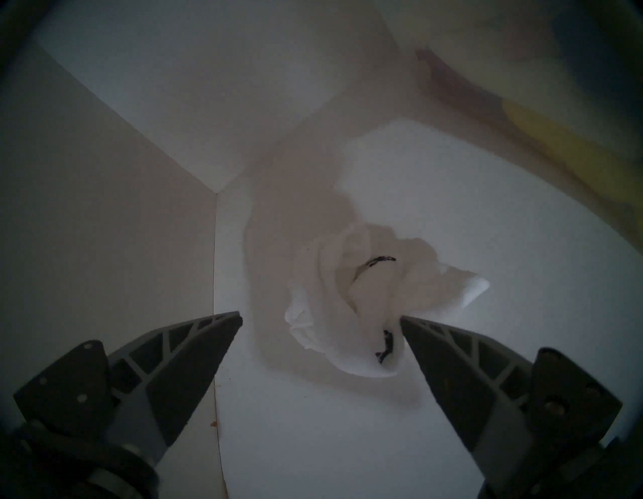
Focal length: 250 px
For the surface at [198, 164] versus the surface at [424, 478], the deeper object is the surface at [198, 164].
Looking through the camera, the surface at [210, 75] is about 0.323 m away.
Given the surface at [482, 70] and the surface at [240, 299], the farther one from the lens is the surface at [240, 299].
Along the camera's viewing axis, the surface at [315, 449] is 0.152 m out.
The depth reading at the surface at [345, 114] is 0.346 m.
